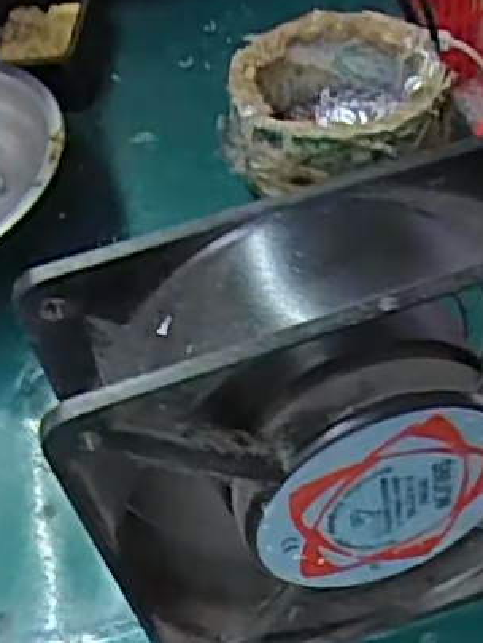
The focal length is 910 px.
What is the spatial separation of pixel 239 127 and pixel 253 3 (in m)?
0.15

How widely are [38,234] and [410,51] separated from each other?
0.16 meters

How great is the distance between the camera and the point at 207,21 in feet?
1.49

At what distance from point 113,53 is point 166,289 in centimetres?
28.4

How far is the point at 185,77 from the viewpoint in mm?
431

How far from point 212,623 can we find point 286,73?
0.24 meters

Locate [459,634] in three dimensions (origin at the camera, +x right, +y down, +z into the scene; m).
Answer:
(0.058, 0.084, 0.235)

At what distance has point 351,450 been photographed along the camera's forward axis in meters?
0.18

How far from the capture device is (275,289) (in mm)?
171

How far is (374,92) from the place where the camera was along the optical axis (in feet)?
1.30

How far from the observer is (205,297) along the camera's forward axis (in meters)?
0.18

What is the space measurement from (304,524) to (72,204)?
222 mm

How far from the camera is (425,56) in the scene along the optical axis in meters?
0.35

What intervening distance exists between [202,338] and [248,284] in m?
0.01

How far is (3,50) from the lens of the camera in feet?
1.38

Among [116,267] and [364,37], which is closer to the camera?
[116,267]

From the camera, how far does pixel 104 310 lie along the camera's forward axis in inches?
7.24

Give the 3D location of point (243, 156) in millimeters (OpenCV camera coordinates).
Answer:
(1, -61, 347)

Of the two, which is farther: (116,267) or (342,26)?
(342,26)

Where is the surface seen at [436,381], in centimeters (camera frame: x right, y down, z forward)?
(3.9, 1.2, 18.1)
